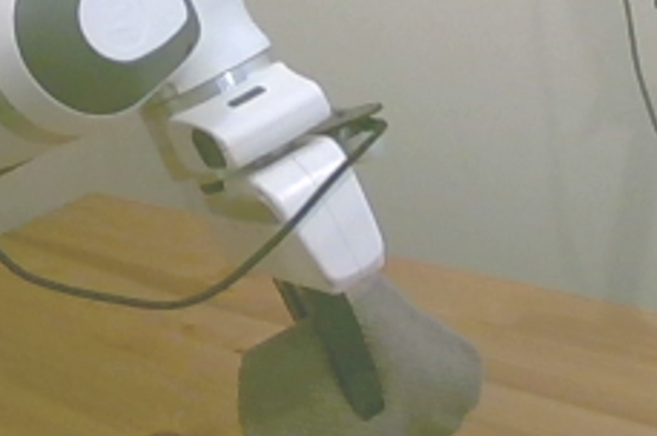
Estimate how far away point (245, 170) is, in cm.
59.3
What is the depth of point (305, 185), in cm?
57.9
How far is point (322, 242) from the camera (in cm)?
57.5
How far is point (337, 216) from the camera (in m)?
0.579
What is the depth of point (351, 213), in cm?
58.2
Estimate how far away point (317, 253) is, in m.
0.574
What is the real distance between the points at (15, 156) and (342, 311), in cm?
20.9
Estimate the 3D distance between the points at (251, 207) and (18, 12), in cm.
18.9
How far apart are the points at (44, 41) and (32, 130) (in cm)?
5.8
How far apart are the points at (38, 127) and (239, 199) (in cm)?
14.6
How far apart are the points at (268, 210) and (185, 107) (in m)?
0.073
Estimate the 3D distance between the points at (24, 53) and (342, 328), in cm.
25.6
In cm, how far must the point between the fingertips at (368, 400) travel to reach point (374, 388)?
1.3
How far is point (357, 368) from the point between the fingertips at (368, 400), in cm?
2.9
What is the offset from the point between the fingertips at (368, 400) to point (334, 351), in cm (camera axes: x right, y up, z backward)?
-2.2, 3.5, 2.2
